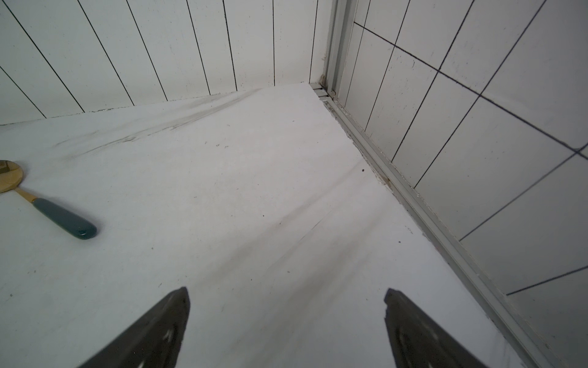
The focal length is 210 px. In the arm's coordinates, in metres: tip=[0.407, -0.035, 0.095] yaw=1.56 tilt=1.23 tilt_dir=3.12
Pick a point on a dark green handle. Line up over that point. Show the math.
Dark green handle: at (74, 224)
Going straight down, the gripper lands at: (287, 337)
Offset right in the image ≈ -0.203 m
Offset up in the image ≈ 0.079 m
Image right, in the arm's axes = (cos(yaw), sin(yaw)) = (cos(1.56), sin(1.56)) = (0.011, 1.000)
Image up, in the arm's axes = (-sin(yaw), cos(yaw)) = (-1.000, 0.011)
Move = offset right × image right + offset up × image up = -0.203 × (0.011, 1.000) + 0.079 × (-1.000, 0.011) = (-0.081, -0.202) m
Goal = tip + move = (0.407, -0.035) + (-0.081, -0.202) = (0.326, -0.237) m
Distance to move = √((-0.081)² + (-0.202)²) = 0.218 m
Lined up before moving (within 0.02 m)? 0.218 ≥ 0.02, so no
